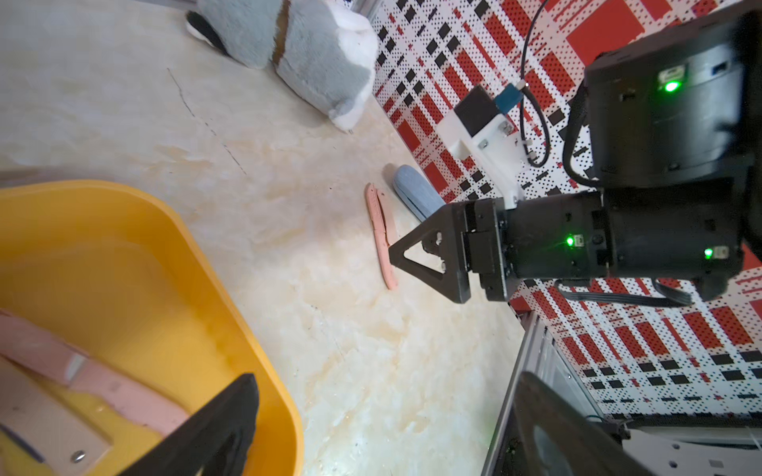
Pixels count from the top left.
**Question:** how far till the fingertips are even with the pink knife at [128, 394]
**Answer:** I'd say 5.9 centimeters.

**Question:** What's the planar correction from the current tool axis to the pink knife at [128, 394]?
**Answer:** Just 18.1 centimeters left and 9.1 centimeters down.

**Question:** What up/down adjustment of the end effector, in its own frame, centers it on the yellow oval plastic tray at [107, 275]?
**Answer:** You'd move 3.2 centimeters down.

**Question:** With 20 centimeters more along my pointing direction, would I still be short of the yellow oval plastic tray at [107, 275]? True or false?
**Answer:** False.

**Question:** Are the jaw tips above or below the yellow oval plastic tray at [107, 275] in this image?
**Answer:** In the image, the jaw tips are below the yellow oval plastic tray at [107, 275].

